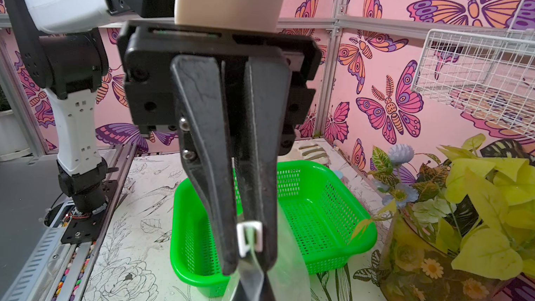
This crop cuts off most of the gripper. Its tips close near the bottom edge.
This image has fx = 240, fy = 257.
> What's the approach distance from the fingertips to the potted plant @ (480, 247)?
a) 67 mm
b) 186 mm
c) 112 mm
c
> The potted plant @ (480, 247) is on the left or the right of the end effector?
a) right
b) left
a
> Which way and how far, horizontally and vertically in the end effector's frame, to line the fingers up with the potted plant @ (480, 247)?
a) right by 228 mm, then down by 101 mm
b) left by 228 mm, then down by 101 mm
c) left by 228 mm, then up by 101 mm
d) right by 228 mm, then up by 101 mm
a
